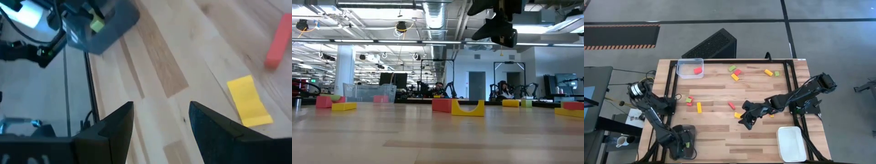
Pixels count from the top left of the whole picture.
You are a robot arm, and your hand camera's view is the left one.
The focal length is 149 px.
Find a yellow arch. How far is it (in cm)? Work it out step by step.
Location: (248, 100)
Edge pixels: (240, 77), (258, 125)
Apparent size = sqrt((258 - 240)**2 + (125 - 77)**2) = 51 px
True size ~ 6.3 cm
Depth = focal length * true size / apparent size = 149 * 6.3 / 51 = 18.4 cm
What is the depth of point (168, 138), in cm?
25.7
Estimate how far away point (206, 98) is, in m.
0.238
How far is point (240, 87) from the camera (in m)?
0.196
